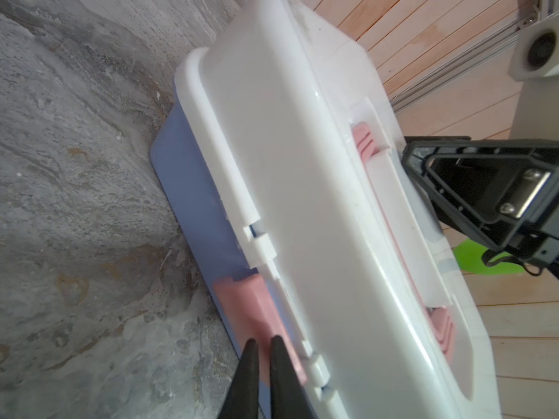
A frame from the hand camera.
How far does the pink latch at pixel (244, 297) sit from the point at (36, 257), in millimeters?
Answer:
Roughly 109 millimeters in a straight line.
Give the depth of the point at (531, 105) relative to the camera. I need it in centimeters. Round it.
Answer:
About 19 centimeters from the camera.
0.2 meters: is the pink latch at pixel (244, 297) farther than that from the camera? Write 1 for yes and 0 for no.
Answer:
0
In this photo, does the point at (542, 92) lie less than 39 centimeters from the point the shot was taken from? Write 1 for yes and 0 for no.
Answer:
1
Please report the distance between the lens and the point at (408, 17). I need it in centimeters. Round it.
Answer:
Looks like 58 centimeters.
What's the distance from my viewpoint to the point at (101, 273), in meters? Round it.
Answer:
Its depth is about 0.13 meters.
